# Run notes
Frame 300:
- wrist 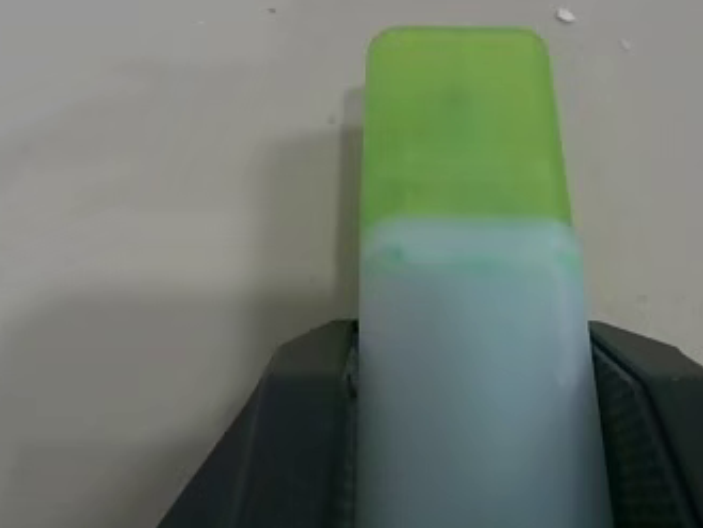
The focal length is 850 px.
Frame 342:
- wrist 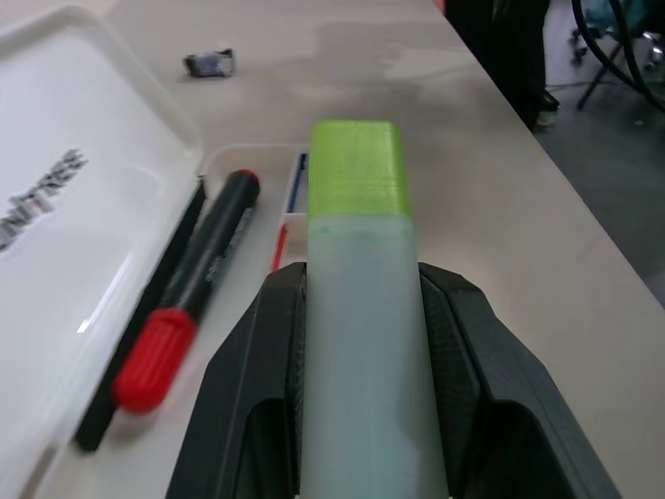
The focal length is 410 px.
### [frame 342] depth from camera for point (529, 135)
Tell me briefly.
Point (529, 135) has a depth from the camera of 0.273 m.

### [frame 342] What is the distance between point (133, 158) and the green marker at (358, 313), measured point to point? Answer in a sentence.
From point (133, 158) to the green marker at (358, 313) it is 0.160 m.

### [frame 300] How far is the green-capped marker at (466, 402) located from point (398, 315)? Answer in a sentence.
In the real scene, the green-capped marker at (466, 402) and point (398, 315) are separated by 0.013 m, point to point.

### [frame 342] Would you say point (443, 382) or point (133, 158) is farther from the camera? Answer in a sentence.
From the camera's viewpoint, the farther of point (443, 382) and point (133, 158) is point (133, 158).

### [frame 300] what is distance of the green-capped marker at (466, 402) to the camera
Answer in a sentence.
From where the picture was taken, the green-capped marker at (466, 402) is about 0.083 m away.

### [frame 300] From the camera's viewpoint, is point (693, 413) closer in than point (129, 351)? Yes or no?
yes

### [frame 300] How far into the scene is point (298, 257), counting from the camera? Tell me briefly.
The distance between the lens and point (298, 257) is 0.119 m.

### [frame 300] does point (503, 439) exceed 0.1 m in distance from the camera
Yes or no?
no

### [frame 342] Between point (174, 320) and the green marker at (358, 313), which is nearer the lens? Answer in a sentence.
Of the green marker at (358, 313) and point (174, 320), the one in front from the camera's view is the green marker at (358, 313).

